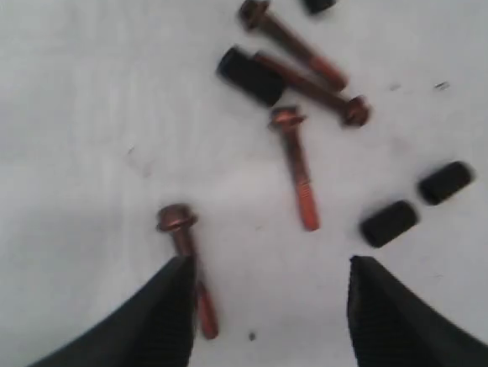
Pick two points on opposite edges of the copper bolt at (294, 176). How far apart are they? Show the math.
True size: about 6.5 cm
Opposite edges: (286, 107), (300, 217)
Apparent size = sqrt((300 - 286)^2 + (217 - 107)^2) = 111 px
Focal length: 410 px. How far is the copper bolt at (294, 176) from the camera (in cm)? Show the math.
Depth = focal length * true size / apparent size = 410 * 6.5 / 111 = 24.0 cm
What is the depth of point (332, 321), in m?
0.26
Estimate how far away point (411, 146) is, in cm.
27.5
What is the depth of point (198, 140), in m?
0.22
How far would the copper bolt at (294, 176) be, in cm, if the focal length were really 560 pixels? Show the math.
Depth = focal length * true size / apparent size = 560 * 6.5 / 111 = 32.8 cm
